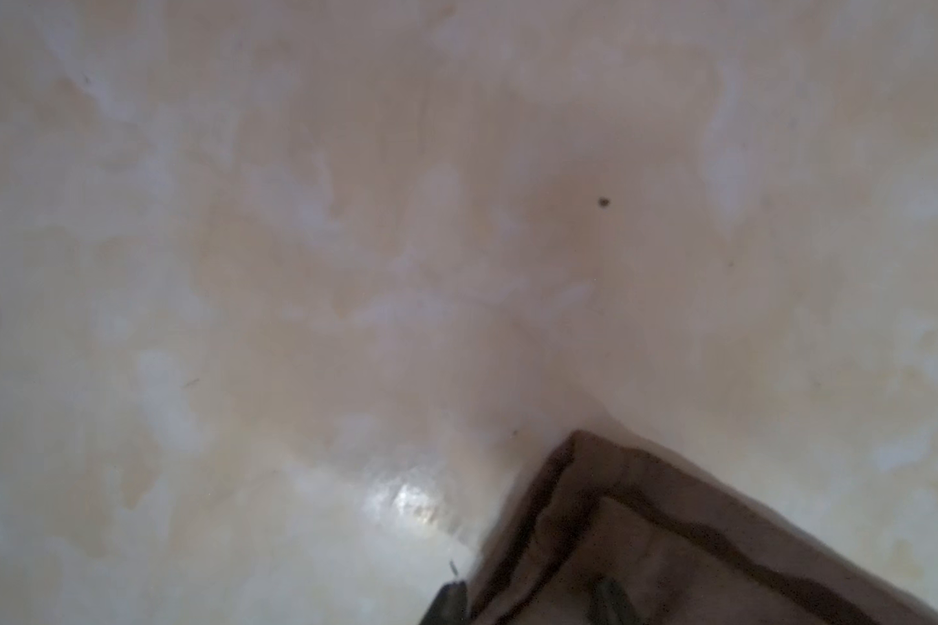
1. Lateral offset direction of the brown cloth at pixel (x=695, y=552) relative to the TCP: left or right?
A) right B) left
A)
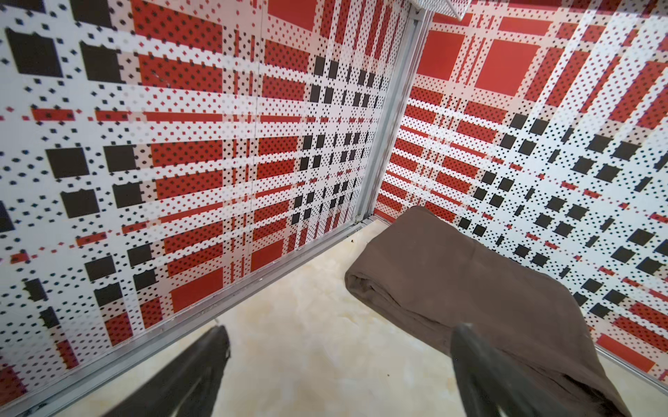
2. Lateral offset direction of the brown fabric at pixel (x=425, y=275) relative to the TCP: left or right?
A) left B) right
B)
